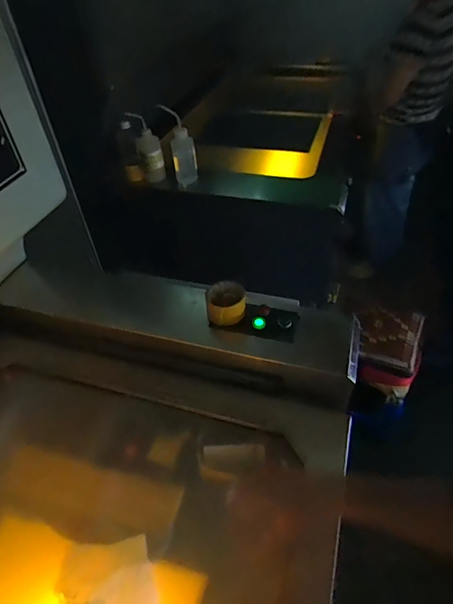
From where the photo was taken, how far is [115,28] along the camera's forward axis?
150.5cm

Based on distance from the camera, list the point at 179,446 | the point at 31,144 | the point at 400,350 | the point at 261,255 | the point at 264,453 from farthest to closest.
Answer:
the point at 261,255 > the point at 400,350 > the point at 179,446 > the point at 264,453 > the point at 31,144

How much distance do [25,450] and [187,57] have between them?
1.48 m

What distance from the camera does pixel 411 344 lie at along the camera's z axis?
1.36 m

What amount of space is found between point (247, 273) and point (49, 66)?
1218 millimetres

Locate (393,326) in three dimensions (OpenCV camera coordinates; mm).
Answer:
(580, 85, 1353)

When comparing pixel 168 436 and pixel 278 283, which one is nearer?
pixel 168 436

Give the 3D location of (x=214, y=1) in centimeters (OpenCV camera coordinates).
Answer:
(-4.5, -108.8, 141.0)

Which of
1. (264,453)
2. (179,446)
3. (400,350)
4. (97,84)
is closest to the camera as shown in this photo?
(264,453)

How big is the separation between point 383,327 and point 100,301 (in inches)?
43.25

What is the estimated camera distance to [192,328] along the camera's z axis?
5.707ft

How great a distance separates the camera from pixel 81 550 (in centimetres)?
73.7

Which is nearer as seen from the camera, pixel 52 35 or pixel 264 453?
pixel 264 453

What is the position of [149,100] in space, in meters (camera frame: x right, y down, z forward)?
(-0.315, -0.824, 1.594)

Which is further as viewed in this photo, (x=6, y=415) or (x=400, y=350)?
(x=400, y=350)

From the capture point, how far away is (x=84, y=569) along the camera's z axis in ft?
2.25

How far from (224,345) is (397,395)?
0.86 m

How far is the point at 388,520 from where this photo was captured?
1.552ft

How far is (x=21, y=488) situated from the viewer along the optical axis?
2.792 ft

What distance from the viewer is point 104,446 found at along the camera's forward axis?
92.3 centimetres

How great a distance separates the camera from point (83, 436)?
36.12 inches

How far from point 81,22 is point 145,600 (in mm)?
1870

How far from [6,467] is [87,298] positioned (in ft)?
2.73
